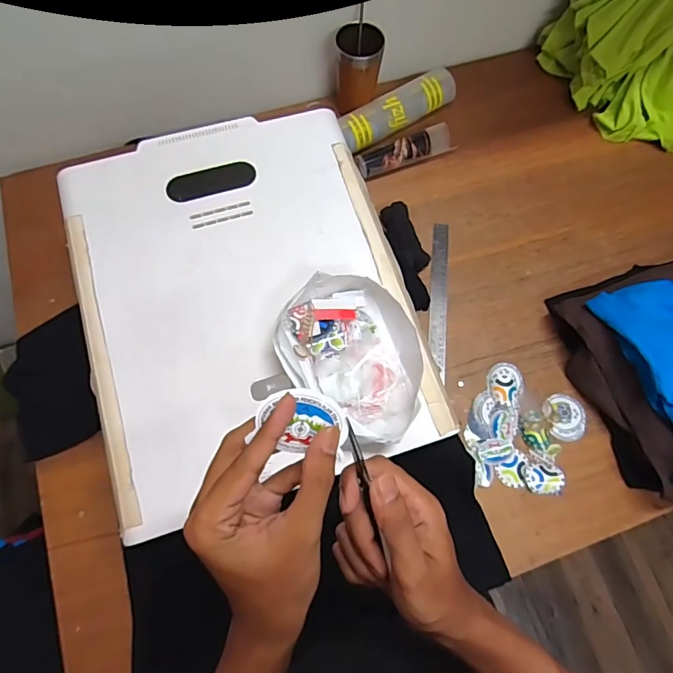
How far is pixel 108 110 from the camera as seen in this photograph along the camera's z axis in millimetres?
1112

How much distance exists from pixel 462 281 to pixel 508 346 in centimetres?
13.2

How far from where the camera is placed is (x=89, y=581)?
2.092 feet

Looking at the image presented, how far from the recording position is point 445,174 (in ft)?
2.809

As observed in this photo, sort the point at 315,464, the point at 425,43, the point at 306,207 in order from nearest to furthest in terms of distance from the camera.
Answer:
the point at 315,464, the point at 306,207, the point at 425,43

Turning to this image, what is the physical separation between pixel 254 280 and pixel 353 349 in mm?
159

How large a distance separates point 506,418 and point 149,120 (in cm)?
106.7

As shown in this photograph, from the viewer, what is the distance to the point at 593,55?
84.7 cm

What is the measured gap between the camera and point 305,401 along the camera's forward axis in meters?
0.290

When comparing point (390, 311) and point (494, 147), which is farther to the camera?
point (494, 147)

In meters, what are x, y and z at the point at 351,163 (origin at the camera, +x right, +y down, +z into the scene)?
(0.022, -0.249, 0.671)

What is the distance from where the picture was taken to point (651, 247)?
0.841m

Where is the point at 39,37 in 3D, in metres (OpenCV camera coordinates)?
(-0.641, -0.646, 1.008)

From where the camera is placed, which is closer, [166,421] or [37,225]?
[166,421]

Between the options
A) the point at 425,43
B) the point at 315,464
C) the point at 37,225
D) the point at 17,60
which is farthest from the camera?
the point at 425,43

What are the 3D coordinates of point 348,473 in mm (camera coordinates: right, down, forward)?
(8, 92, 313)

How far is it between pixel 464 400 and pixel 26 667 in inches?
37.11

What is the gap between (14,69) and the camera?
3.247 feet

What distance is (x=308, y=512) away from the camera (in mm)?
277

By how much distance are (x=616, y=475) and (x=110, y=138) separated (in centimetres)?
127.7

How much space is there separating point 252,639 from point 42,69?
1.224 meters

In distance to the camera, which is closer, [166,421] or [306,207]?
[166,421]

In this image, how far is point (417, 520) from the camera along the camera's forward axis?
31.1 centimetres
